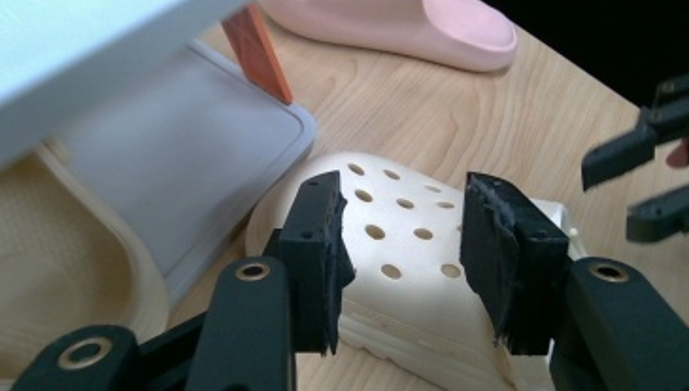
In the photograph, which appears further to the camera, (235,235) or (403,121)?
(403,121)

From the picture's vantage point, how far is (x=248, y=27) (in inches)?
10.39

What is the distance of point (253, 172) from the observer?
0.26 meters

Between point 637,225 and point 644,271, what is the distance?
0.612 feet

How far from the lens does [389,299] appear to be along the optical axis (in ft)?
0.61

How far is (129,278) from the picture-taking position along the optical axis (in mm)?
165

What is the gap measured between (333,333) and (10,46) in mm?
81

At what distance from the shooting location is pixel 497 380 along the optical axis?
0.665ft

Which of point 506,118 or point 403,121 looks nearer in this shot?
point 403,121

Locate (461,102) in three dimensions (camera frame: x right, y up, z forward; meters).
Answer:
(0.107, 0.085, 0.370)

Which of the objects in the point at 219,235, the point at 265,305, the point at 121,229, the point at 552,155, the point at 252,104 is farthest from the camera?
the point at 552,155

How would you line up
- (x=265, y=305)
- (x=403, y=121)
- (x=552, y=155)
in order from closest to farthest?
1. (x=265, y=305)
2. (x=403, y=121)
3. (x=552, y=155)

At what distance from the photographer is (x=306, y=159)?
0.29 m

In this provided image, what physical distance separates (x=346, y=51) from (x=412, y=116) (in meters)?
0.09

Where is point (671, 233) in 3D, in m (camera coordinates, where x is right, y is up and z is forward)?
(0.151, -0.017, 0.181)

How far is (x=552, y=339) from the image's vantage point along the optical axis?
81mm

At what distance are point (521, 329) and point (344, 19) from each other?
314 mm

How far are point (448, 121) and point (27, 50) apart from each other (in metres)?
0.32

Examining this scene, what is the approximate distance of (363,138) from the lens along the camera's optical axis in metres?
0.32

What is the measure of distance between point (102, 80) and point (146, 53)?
12 mm

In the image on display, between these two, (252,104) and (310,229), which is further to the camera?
(252,104)

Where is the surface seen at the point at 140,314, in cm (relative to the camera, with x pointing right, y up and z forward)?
(-8.0, -4.7, 16.4)

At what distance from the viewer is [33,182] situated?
0.18m
